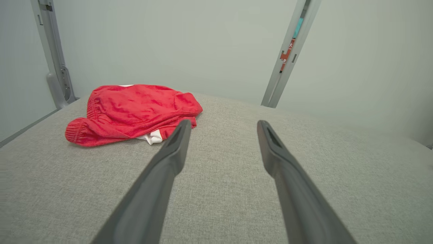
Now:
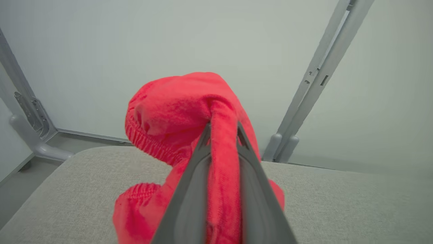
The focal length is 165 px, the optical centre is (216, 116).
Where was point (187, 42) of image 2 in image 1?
[196, 25]
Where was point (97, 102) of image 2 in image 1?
[117, 73]
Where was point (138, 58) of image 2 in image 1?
[158, 36]
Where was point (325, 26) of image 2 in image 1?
[291, 17]
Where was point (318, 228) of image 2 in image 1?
[280, 121]
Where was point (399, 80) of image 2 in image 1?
[349, 59]
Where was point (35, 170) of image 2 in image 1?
hidden
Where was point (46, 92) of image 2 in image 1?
[74, 63]
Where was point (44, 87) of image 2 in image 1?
[74, 59]
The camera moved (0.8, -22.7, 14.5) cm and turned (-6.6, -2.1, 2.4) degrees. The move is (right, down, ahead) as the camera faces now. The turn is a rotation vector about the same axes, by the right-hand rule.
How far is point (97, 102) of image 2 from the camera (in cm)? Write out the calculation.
Match in image 1: (117, 73)
Lens distortion: small
With the camera's turn undone = (117, 73) rotated by (6.6, 2.1, -2.4) degrees = (120, 57)
Parallax in y = 57 − 102 = -45 px
Pixels from centre = 57 − 116 = -59 px
Depth = (focal length × move down − pixels from centre × move ahead) ÷ parallax = (165 × (-22.7) − (-59) × 14.5) ÷ (-45) = (-3745.5 − (-855.5)) ÷ (-45) = -2890 ÷ (-45) = 64.2 cm
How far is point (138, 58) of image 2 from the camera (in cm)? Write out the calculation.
Match in image 1: (158, 36)
Lens distortion: small
With the camera's turn undone = (158, 36) rotated by (6.6, 2.1, -2.4) degrees = (157, 15)
Parallax in y = 15 − 58 = -43 px
Pixels from centre = 15 − 116 = -101 px
Depth = (focal length × move down − pixels from centre × move ahead) ÷ parallax = (165 × (-22.7) − (-101) × 14.5) ÷ (-43) = (-3745.5 − (-1464.5)) ÷ (-43) = -2281 ÷ (-43) = 53.0 cm
